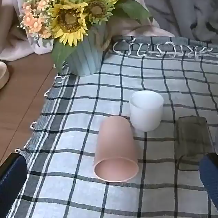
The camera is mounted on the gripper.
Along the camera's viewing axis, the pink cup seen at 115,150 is 31.7 centimeters out.
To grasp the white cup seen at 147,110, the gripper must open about 6.4 centimeters.
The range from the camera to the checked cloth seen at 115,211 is 30.1 centimeters.
